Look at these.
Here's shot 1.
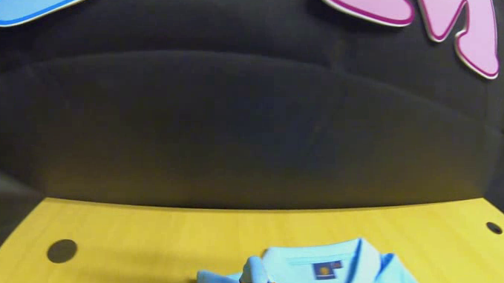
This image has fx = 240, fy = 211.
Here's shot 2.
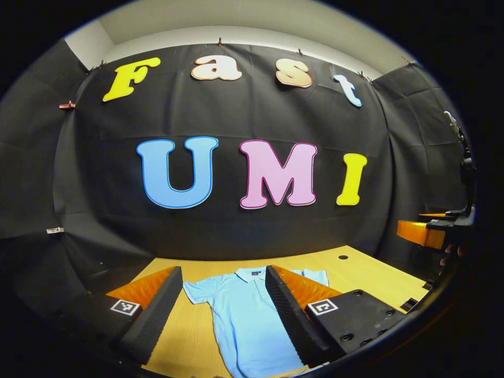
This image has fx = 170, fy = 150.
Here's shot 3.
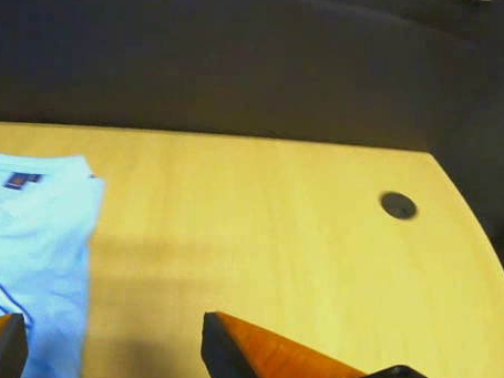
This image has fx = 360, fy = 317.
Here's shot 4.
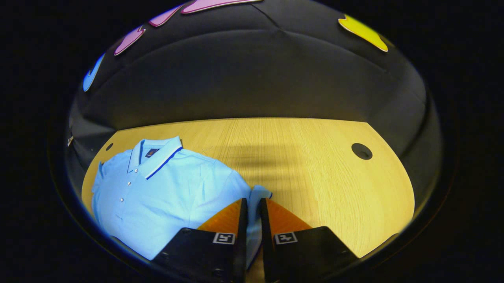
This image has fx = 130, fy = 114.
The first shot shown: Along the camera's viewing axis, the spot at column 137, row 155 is 10.3 inches out.
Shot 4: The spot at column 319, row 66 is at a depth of 6.6 inches.
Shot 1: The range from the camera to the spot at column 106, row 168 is 10.7 inches.
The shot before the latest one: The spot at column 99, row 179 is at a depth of 15.1 inches.
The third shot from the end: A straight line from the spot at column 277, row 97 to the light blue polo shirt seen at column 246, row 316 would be 37.5 inches long.
